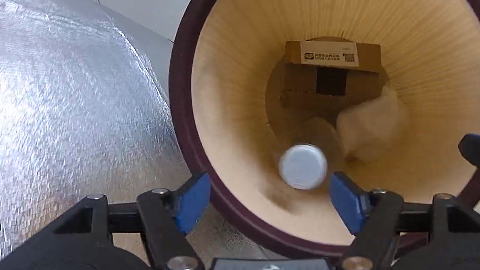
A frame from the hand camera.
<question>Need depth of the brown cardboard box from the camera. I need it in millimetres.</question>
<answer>388 millimetres</answer>
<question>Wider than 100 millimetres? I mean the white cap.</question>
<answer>no</answer>
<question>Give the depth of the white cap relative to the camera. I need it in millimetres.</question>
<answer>235 millimetres</answer>
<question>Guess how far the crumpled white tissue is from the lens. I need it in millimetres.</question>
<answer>355 millimetres</answer>
